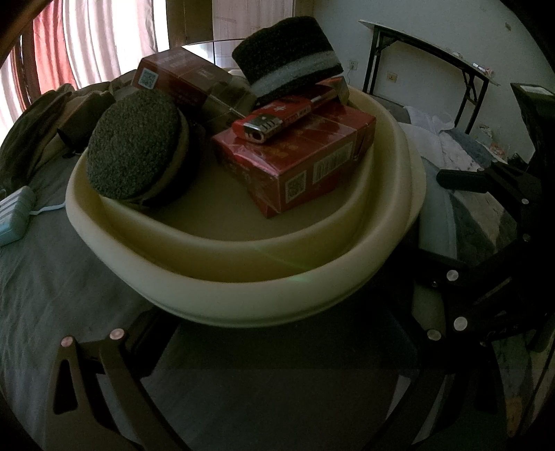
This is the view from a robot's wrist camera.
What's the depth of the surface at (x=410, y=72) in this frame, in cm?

113.4 centimetres.

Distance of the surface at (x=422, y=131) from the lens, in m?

0.199 metres.

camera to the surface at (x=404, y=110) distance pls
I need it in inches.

9.2 inches.

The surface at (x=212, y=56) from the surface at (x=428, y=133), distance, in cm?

200.7 centimetres.

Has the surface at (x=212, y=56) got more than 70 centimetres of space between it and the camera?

Yes.

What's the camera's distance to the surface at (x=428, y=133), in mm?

198 millimetres.

